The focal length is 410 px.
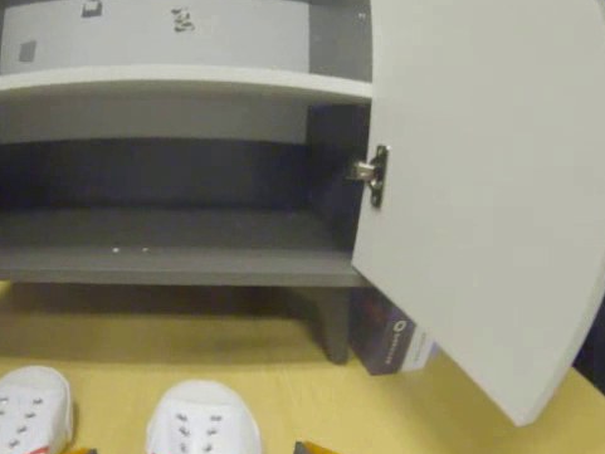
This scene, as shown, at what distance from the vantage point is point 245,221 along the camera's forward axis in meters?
0.519

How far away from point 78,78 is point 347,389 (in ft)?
1.361

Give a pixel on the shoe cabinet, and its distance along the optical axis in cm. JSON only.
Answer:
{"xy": [141, 264], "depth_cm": 33.1}

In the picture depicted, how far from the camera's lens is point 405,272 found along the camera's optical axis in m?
0.311

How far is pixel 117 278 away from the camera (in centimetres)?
31.4

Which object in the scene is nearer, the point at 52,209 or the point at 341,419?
the point at 341,419

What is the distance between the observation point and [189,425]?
24.4 centimetres

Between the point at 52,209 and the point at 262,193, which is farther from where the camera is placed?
the point at 262,193

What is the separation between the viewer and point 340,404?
348 mm

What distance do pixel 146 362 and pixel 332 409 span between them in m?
0.193

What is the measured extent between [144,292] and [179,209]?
14.2cm

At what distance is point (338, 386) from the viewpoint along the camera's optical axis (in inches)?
14.85

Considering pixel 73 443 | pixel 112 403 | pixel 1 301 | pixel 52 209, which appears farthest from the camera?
pixel 52 209

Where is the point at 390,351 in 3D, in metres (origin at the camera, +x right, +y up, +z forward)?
(0.100, -0.145, 0.408)

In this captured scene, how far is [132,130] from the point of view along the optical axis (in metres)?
0.551

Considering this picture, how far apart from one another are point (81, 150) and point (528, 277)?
57.7 cm

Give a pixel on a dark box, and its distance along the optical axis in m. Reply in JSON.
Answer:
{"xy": [389, 333], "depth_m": 0.404}

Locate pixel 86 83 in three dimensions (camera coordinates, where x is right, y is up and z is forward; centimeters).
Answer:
(-17.7, 15.3, 29.9)

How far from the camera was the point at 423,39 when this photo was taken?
0.916ft
